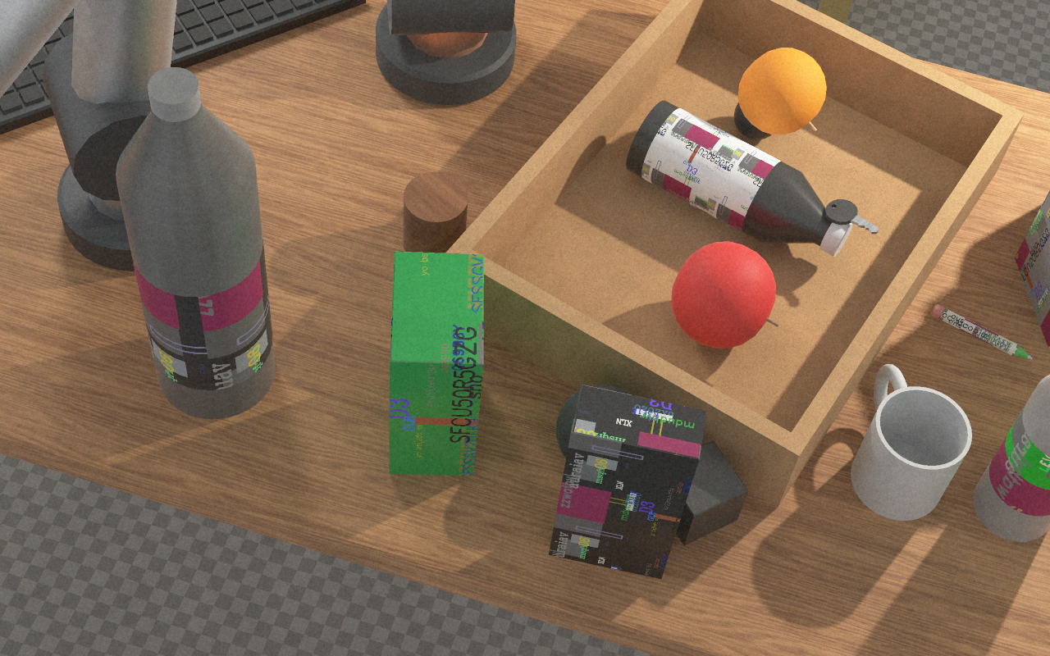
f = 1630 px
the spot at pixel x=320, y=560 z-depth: 2.2 m
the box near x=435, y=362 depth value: 1.1 m
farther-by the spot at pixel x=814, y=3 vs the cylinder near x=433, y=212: 1.6 m
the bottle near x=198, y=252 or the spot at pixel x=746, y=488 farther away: the spot at pixel x=746, y=488
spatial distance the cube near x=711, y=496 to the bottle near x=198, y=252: 0.4 m
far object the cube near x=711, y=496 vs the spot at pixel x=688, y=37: the spot at pixel x=688, y=37
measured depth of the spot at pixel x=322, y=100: 1.4 m
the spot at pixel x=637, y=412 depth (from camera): 1.0 m
